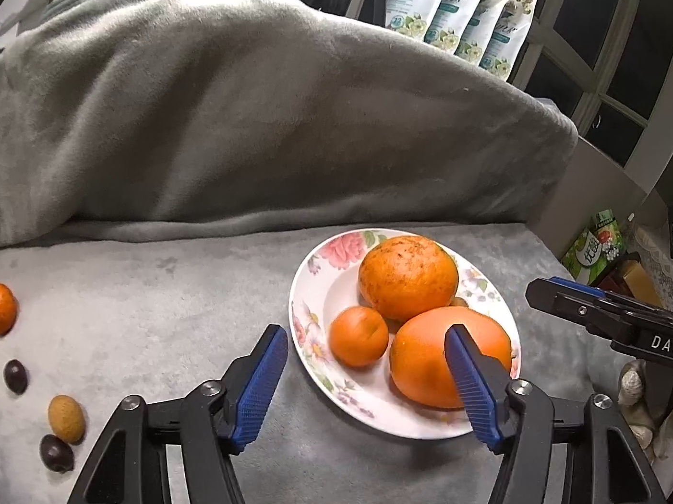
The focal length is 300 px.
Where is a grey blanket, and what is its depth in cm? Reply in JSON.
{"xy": [227, 124], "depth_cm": 18.9}
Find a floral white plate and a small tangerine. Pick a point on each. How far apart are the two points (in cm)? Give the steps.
Floral white plate: pixel (319, 288), depth ≈ 20.7 cm
Small tangerine: pixel (359, 336), depth ≈ 17.2 cm
Gap in the image plane ≈ 3.8 cm
Depth gap = 20.7 − 17.2 = 3.5 cm
Total distance = √(gap in the image plane² + depth gap²) = √(3.8² + 3.5²) = 5.2 cm
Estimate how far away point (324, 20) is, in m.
0.166
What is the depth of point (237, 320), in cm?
18.8
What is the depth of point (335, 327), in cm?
18.0
